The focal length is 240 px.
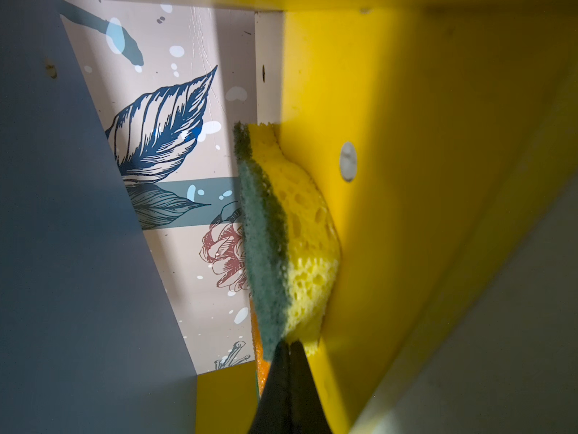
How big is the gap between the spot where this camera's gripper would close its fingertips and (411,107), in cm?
8.8

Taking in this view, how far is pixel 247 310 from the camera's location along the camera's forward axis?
59.8 cm

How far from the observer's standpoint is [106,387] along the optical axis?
173 mm

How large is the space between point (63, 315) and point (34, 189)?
67 mm

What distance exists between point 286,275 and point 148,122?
1.053 ft

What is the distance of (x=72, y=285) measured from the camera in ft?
0.487

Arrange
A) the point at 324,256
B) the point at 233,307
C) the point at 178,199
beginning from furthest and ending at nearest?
the point at 233,307, the point at 178,199, the point at 324,256

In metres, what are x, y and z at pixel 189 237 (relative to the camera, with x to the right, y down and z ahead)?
(-0.176, 0.033, 0.432)

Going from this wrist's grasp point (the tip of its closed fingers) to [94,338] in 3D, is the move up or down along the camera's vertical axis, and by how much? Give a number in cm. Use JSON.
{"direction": "down", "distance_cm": 2.7}

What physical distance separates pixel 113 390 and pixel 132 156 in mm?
262

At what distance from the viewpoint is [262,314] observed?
101mm

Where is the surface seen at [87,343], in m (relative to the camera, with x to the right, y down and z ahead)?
(-0.129, 0.076, 0.158)

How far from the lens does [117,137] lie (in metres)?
0.314

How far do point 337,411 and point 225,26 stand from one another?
0.333m

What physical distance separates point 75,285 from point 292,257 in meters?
0.153

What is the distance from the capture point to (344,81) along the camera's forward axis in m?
0.061

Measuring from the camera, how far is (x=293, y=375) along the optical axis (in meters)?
0.075

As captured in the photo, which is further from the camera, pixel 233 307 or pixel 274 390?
pixel 233 307

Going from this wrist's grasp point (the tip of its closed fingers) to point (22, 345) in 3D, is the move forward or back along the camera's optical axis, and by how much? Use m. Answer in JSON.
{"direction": "forward", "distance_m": 0.019}

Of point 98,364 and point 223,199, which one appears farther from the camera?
point 223,199

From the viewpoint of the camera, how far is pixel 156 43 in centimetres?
26.7

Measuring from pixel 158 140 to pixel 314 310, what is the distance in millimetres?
328

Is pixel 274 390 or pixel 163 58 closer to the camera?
pixel 274 390

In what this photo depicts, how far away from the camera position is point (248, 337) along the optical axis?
66.8 centimetres

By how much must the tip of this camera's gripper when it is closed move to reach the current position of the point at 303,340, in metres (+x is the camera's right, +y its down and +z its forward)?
(0.006, -0.003, 0.002)

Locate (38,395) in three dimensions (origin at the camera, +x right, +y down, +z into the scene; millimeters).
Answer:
(-121, 80, 119)

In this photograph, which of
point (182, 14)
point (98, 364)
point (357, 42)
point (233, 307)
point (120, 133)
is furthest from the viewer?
point (233, 307)
